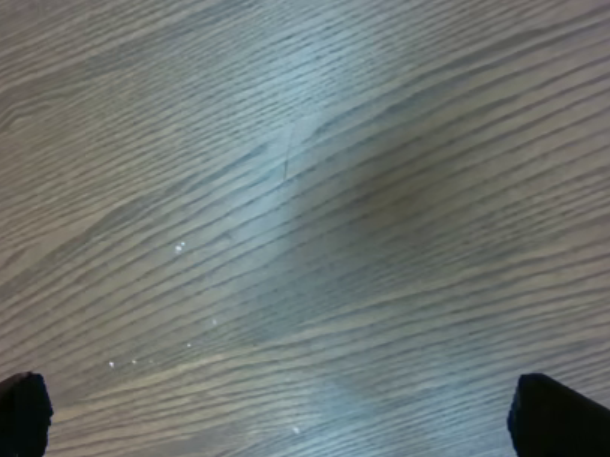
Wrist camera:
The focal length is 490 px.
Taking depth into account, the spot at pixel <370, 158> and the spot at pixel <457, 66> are 7.2 cm apart.
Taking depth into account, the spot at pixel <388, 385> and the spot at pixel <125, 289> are 19.4 cm apart.
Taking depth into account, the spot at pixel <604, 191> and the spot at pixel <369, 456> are 23.0 cm apart.
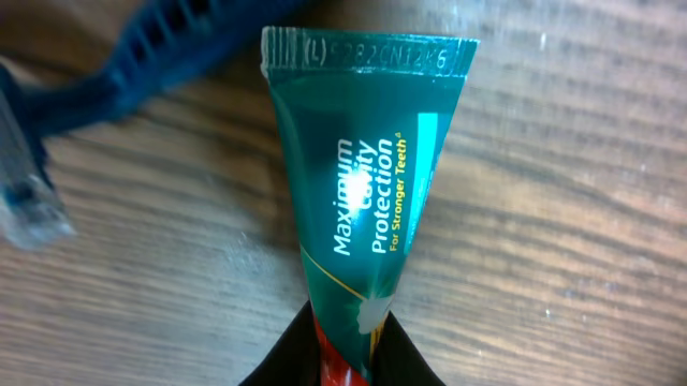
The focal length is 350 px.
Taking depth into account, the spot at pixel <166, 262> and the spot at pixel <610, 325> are 12.8 cm apart.
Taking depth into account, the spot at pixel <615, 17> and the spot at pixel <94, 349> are 15.5 cm apart.
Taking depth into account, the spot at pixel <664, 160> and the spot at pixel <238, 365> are 12.6 cm apart.
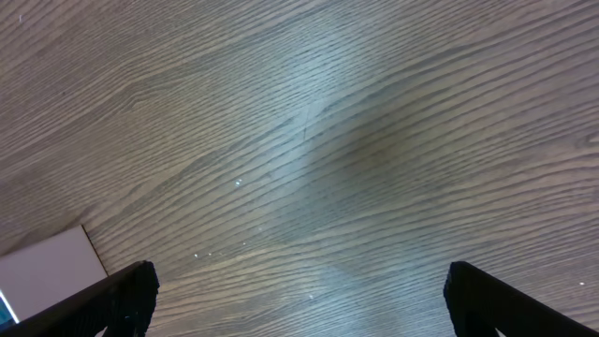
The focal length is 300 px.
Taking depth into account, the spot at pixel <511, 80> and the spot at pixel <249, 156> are 26.0 cm apart.
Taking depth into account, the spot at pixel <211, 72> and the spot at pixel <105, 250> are 25.9 cm apart.
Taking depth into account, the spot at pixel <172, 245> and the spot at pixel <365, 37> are 31.1 cm apart.
